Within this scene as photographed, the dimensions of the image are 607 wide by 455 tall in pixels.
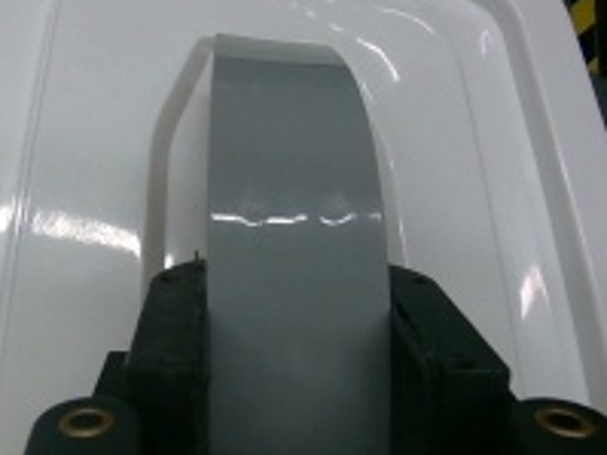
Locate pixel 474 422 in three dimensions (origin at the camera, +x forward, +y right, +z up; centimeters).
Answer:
(7.8, 2.0, -2.3)

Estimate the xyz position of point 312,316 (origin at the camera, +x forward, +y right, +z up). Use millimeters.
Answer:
(91, 1, -12)

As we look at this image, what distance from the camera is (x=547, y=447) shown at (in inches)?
2.72

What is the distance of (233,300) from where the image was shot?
0.09m

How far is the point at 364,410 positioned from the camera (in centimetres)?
8.9

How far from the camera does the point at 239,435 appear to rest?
0.09 m

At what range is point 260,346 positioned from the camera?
88 mm

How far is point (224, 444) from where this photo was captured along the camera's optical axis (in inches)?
3.33

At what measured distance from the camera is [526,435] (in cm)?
7.1

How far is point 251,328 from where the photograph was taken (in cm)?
8.9

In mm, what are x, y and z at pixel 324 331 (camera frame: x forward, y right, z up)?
(91, 3, -14)

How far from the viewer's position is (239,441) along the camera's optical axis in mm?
85
